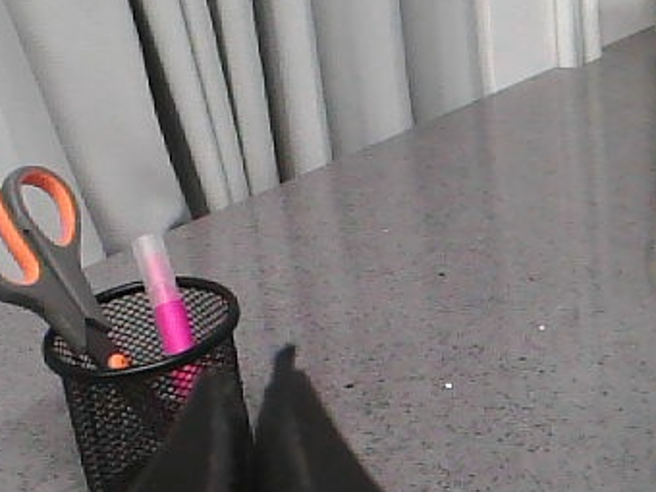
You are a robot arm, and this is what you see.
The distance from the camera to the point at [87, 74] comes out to 0.759 meters.
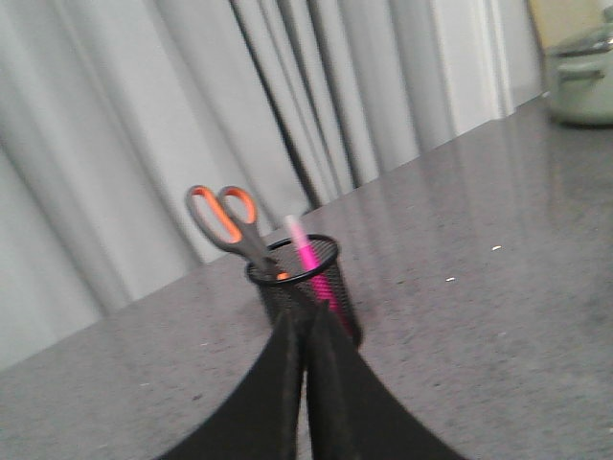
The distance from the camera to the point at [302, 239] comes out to 0.446 meters.
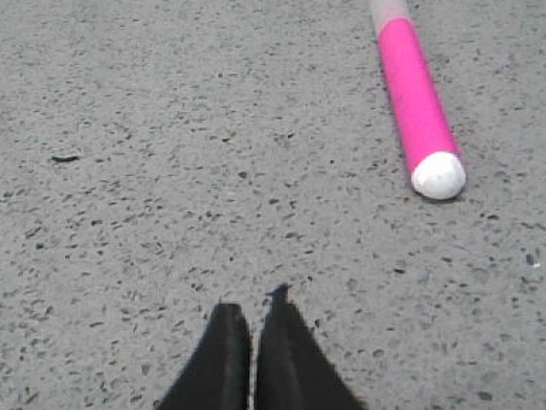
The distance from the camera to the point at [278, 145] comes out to 0.241 meters.
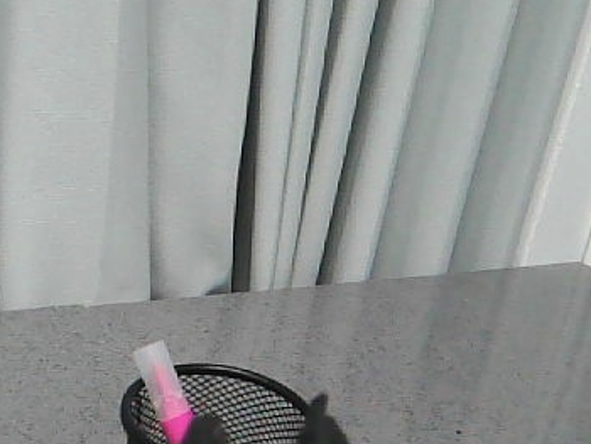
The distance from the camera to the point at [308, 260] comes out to 0.840 meters.
